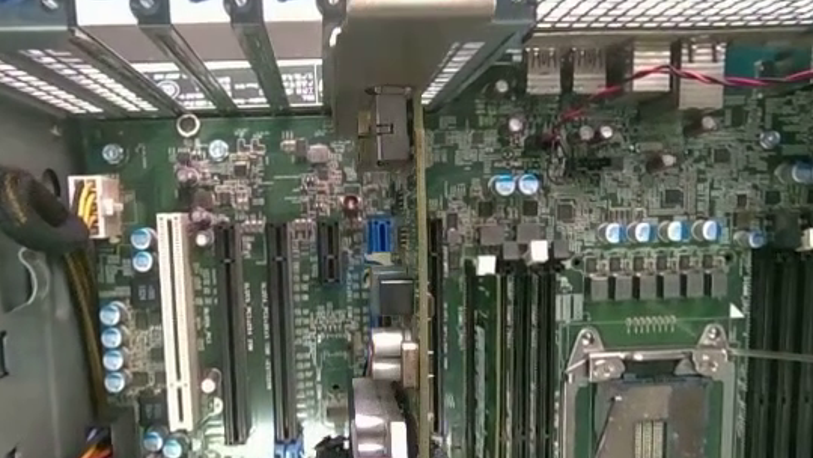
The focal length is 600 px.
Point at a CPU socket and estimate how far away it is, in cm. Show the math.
Location: (646, 434)
Edges: (560, 423), (735, 423)
Size in the image = 735 − 560 = 175 px
True size ≈ 7.9 cm
Depth = focal length × true size / size in the image = 600 × 7.9 / 175 = 27.1 cm
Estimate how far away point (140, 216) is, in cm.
24.0
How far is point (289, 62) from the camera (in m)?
0.168
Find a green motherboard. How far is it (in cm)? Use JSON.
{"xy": [324, 186], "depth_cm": 24.0}
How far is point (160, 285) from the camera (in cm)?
23.7
